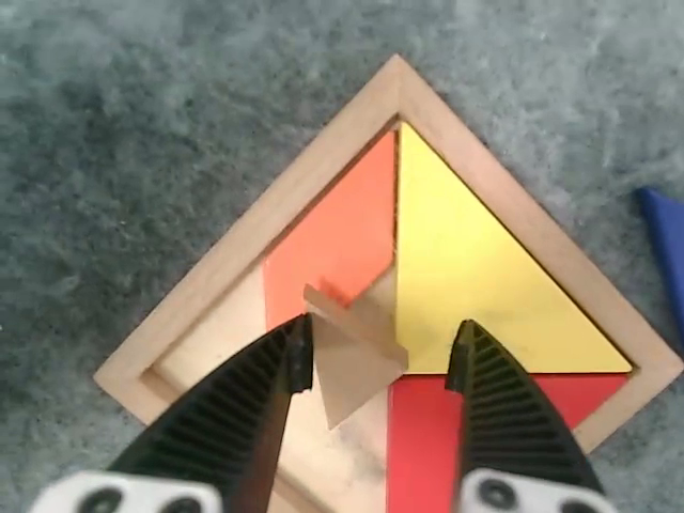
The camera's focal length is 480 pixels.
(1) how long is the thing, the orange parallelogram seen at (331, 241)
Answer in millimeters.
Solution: 52 mm
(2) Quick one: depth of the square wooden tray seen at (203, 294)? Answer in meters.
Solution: 0.14 m
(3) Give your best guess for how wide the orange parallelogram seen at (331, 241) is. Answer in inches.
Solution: 1 in
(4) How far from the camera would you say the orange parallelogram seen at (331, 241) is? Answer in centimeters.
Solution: 13 cm
